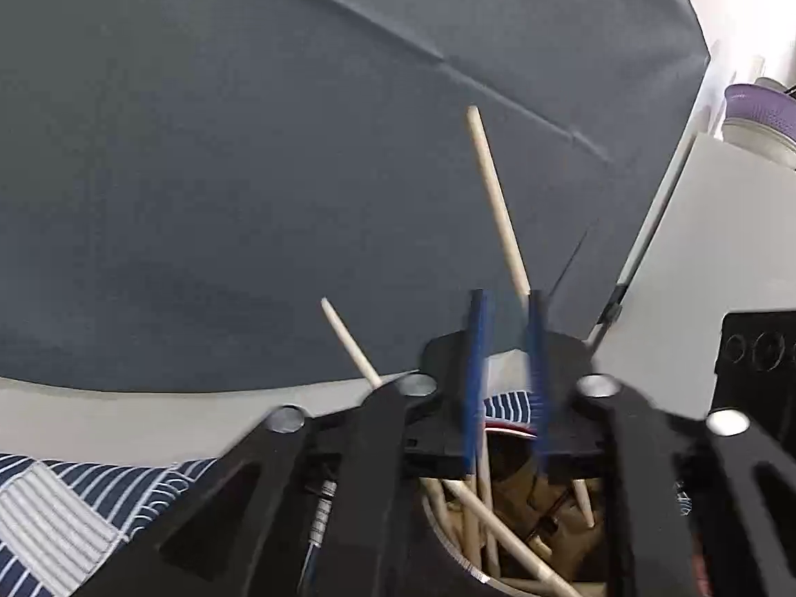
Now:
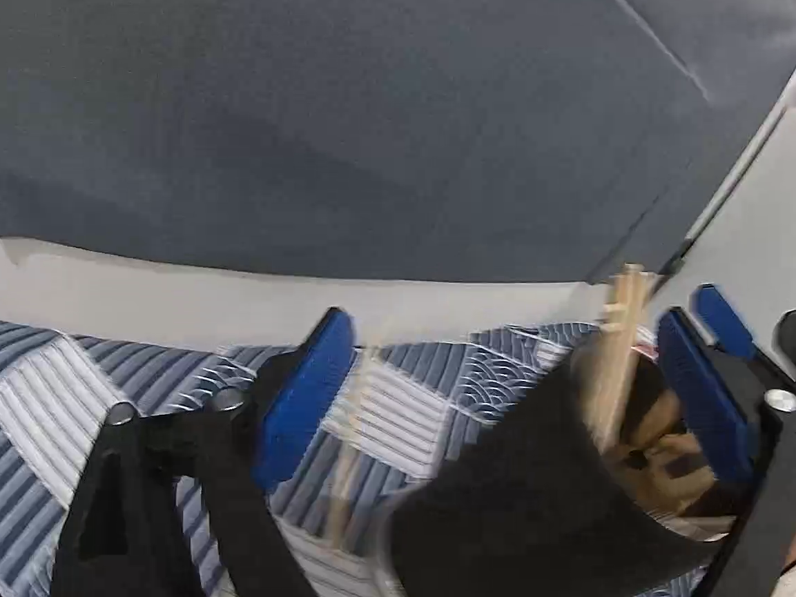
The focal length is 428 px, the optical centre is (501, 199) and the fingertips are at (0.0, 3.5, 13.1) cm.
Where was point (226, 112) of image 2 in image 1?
[128, 259]
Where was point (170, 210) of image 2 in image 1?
[102, 346]
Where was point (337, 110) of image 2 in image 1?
[221, 245]
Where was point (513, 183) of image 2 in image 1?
[407, 279]
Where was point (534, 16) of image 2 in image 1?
[390, 125]
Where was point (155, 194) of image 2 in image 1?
[88, 333]
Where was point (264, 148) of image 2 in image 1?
[166, 286]
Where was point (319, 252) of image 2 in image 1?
[237, 369]
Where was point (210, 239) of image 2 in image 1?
[143, 368]
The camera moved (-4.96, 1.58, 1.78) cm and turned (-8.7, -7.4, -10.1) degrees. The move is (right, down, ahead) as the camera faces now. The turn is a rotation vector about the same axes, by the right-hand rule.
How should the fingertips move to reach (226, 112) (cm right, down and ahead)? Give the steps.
Same point in image 1: (128, 259)
Lens distortion: too large to triangulate
Depth by eye ≈ 19.1 cm
Right of the camera ≈ -14.7 cm
Down from the camera ≈ -4.7 cm
From the fingertips = (right, down, depth) − fingertips = (-14.7, -4.7, 19.1) − (0.0, 3.5, 13.1) = (-14.7, -8.2, 6.0) cm
Between the fingers? no
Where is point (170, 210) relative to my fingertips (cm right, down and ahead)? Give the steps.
Same point in image 1: (102, 346)
Lens distortion: too large to triangulate
Depth by eye ≈ 19.9 cm
Right of the camera ≈ -19.7 cm
Down from the camera ≈ 0.7 cm
From the fingertips = (right, down, depth) − fingertips = (-19.7, 0.7, 19.9) − (0.0, 3.5, 13.1) = (-19.7, -2.8, 6.8) cm
Between the fingers? no
